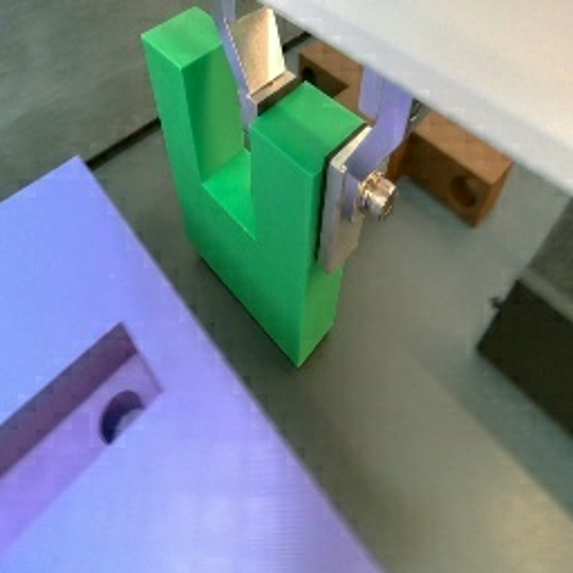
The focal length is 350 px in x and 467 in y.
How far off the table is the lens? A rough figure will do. 17 centimeters
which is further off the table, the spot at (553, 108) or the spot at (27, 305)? the spot at (553, 108)
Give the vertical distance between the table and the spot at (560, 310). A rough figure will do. 5 centimeters
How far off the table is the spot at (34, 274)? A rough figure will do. 5 centimeters
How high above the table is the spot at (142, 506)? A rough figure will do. 5 centimeters
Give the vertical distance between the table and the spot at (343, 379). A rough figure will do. 0 centimeters
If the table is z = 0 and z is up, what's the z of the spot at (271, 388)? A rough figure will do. 0 centimeters
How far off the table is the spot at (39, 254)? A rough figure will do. 5 centimeters
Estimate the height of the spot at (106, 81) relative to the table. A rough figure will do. 3 centimeters
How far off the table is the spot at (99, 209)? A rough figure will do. 5 centimeters
